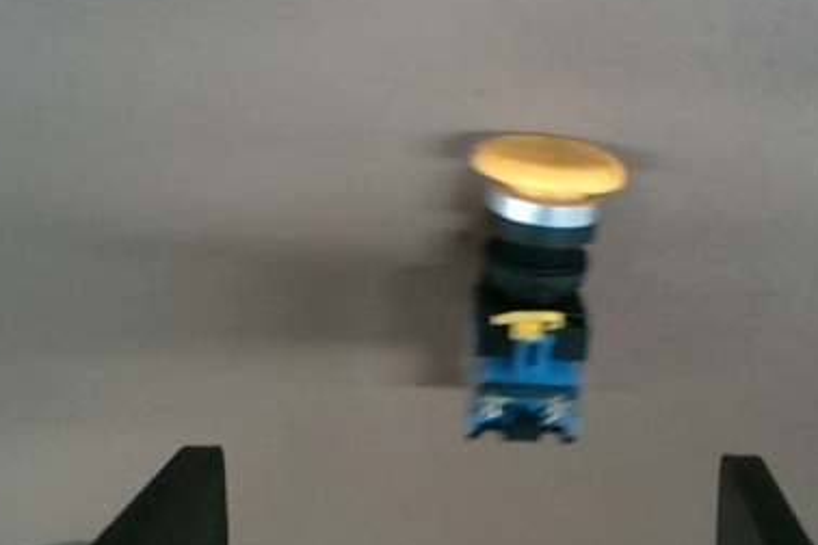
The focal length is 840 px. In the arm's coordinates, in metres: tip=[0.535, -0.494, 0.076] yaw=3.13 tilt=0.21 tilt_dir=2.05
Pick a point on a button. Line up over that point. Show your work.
Button: at (531, 290)
Where the gripper would land: (461, 319)
Error right in the picture ≈ 0.018 m
Error up in the picture ≈ 0.021 m
Picture right, in the arm's axes = (cos(yaw), sin(yaw)) = (cos(3.13), sin(3.13)) = (-1.000, 0.012)
Picture up, in the arm's axes = (-sin(yaw), cos(yaw)) = (-0.012, -1.000)
Move = error right × picture right + error up × picture up = 0.018 × (-1.000, 0.012) + 0.021 × (-0.012, -1.000) = (-0.018, -0.021) m
New position = tip + move = (0.535, -0.494) + (-0.018, -0.021) = (0.517, -0.515) m
Length of the move = √((-0.018)² + (-0.021)²) = 0.028 m
Lined up before the move (within 0.02 m)? 0.028 ≥ 0.02, so no
